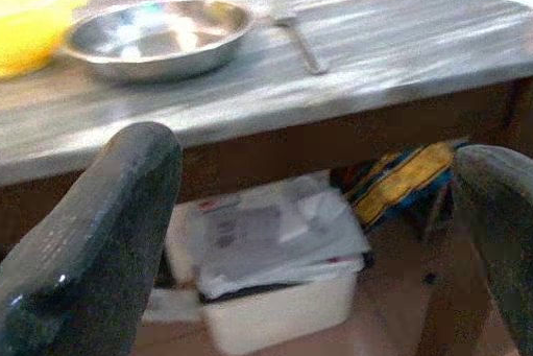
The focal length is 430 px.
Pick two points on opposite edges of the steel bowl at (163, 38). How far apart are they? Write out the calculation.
Real size ≈ 14.5 cm
Endpoints: (63, 47), (245, 32)
Size in pixels = √((245 - 63)² + (47 - 32)²) = 183 px
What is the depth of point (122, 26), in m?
0.395
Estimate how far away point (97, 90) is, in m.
0.330
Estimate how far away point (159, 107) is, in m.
0.307
